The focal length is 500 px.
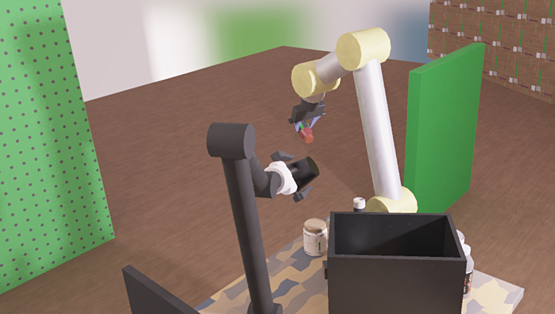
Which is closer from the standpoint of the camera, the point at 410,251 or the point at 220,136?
the point at 220,136

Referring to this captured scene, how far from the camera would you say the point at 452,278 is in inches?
42.95

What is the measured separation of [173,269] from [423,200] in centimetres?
133.3

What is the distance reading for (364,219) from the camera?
1276 mm

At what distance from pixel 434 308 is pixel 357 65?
2.029 ft

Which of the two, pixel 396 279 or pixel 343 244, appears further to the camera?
pixel 343 244

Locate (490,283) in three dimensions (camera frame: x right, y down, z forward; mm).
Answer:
(569, 338, 1327)

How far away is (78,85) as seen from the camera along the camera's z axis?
2.44m

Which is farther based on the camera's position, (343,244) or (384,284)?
(343,244)

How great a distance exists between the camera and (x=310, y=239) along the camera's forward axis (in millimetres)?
1460

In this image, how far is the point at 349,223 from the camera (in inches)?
50.65

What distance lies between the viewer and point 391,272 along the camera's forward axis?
1.11m

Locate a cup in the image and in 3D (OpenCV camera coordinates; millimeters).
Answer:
(303,172), at (67, 40, 1287)

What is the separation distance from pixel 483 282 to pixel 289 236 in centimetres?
147.4

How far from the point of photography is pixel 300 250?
4.990 ft

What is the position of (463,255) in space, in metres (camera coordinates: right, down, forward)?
(0.405, 0.215, 1.086)

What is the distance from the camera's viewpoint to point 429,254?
4.245 ft

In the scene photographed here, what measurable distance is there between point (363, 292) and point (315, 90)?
22.68 inches

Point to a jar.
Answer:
(315,237)

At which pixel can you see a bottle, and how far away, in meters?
(305, 131), 1.622 meters
